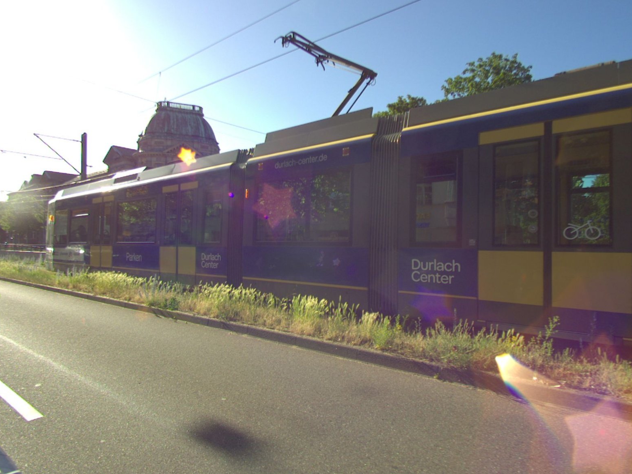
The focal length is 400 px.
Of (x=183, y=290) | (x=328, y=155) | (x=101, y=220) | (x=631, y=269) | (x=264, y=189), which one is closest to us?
(x=631, y=269)

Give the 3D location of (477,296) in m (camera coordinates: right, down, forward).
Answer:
(2.05, 0.73, 5.21)

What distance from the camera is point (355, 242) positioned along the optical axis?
6.43 meters

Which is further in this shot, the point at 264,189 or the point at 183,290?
the point at 264,189

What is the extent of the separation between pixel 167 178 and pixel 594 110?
858cm

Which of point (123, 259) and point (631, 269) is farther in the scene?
point (123, 259)

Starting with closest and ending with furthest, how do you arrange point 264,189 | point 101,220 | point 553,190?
point 553,190 < point 264,189 < point 101,220

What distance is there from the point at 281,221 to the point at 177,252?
270 centimetres

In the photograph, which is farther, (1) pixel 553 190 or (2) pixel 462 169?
(2) pixel 462 169

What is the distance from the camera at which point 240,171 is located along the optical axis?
26.7 ft

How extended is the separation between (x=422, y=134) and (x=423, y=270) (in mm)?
1858

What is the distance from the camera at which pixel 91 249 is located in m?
12.5

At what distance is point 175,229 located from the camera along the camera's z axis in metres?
9.44

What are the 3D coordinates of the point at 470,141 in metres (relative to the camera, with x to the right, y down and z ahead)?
(2.00, -1.21, 5.35)

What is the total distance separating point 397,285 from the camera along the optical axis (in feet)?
19.3

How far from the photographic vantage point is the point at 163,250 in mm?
9846

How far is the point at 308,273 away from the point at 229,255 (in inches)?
84.6

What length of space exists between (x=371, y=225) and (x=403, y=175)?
34.2 inches

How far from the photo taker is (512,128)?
5.00m

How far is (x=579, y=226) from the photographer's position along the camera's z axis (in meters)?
4.56

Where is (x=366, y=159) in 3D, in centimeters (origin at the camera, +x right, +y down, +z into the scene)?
(78, -118, 637)

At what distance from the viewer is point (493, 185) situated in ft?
16.9

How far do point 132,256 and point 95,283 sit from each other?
1140 millimetres
